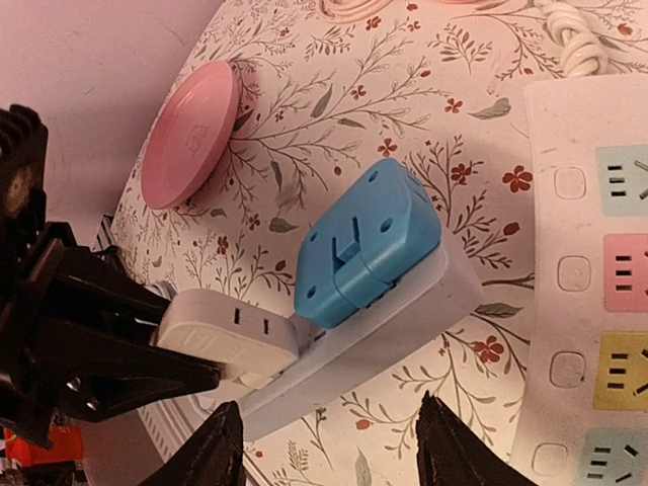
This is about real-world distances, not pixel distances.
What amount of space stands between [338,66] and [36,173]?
259 mm

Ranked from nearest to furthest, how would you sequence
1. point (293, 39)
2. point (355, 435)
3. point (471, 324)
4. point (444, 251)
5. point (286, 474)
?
point (444, 251), point (471, 324), point (355, 435), point (286, 474), point (293, 39)

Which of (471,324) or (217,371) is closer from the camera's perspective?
(217,371)

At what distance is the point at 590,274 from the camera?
0.388 feet

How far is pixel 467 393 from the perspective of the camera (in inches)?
6.51

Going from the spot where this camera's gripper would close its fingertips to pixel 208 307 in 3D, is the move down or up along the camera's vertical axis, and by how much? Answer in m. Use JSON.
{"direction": "up", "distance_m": 0.029}

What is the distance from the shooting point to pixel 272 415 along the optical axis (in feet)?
0.49

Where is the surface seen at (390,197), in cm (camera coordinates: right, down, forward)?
(2.2, -1.5, 11.7)

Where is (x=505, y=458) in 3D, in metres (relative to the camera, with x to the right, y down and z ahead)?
(0.096, 0.115, 0.142)

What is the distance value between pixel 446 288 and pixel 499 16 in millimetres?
220

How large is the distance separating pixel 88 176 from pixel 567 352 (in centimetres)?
71.0

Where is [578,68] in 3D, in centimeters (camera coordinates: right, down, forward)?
(13.5, -9.2, 13.4)

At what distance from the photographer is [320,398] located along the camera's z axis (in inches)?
5.56

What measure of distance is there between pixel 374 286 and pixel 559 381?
9.6 cm

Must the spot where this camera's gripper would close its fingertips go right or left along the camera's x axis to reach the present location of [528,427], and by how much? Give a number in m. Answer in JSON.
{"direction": "right", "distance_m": 0.088}

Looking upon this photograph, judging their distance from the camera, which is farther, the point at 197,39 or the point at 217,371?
the point at 197,39

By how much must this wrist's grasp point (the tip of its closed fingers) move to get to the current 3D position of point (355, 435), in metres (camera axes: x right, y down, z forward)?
(0.018, 0.072, 0.104)

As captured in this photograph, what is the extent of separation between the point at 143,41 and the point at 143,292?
22.95 inches

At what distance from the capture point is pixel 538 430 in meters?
0.12

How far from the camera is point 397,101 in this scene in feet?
0.77

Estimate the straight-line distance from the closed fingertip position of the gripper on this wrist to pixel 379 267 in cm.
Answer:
4.9

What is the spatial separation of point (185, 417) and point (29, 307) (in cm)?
25.7

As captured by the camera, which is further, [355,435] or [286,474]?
[286,474]

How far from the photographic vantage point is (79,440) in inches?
19.99

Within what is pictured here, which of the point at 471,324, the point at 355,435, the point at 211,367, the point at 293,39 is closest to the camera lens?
the point at 211,367

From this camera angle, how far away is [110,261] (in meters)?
0.48

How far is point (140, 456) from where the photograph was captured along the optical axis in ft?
1.15
